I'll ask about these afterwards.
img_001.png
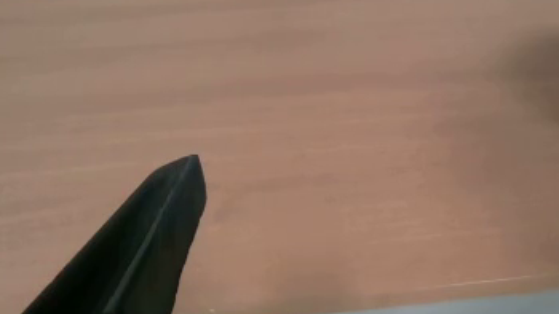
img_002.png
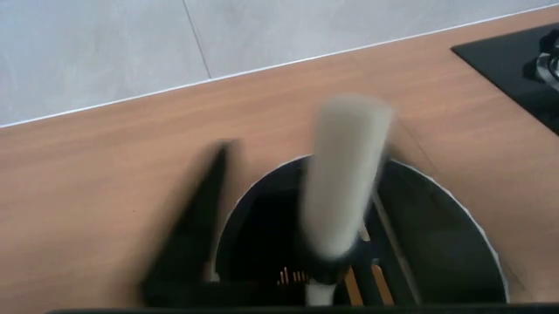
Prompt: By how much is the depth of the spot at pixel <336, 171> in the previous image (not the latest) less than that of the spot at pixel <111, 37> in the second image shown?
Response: 10.0 cm

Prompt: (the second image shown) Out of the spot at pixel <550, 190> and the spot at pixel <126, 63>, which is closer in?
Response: The spot at pixel <550, 190>

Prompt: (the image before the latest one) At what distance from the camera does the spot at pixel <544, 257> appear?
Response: 30.8 cm

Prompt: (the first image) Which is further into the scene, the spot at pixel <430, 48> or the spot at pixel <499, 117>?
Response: The spot at pixel <430, 48>

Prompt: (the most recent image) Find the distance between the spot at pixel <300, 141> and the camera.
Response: 45.8 cm

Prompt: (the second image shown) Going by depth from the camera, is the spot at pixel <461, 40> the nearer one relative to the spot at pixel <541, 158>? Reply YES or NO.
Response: NO

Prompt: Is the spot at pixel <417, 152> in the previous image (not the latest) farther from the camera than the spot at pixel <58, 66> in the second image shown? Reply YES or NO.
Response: NO

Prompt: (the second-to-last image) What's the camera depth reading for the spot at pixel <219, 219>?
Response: 37.1 cm

